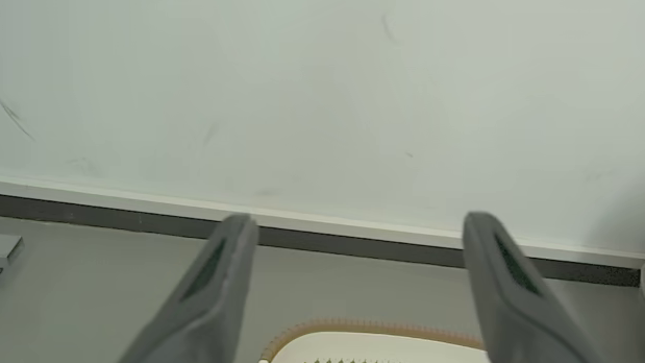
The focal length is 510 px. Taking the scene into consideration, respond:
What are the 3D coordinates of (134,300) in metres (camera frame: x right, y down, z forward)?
(-0.248, 0.159, 0.685)

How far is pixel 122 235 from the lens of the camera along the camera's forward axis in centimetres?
78.4

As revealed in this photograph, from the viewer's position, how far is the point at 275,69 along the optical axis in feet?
2.14

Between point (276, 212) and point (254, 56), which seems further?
point (276, 212)

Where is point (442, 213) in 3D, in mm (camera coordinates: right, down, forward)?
(186, 49, 778)

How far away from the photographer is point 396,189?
2.475ft

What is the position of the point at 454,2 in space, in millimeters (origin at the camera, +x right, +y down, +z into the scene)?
(159, -214, 601)

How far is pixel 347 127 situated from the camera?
0.70m

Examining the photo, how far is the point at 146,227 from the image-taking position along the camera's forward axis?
0.79m

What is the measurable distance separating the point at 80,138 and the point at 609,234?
81.2 centimetres

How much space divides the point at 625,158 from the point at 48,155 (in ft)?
2.71

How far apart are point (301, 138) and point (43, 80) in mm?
341

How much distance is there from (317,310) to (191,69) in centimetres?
36.5

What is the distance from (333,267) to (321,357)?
0.27 meters

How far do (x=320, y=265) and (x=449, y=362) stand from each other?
0.30 metres

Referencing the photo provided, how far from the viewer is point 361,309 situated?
728mm

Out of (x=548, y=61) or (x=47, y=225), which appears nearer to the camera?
(x=548, y=61)

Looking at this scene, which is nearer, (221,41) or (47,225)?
(221,41)

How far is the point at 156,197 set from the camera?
0.76 meters

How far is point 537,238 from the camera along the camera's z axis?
2.625 feet

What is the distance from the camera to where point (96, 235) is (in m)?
0.78
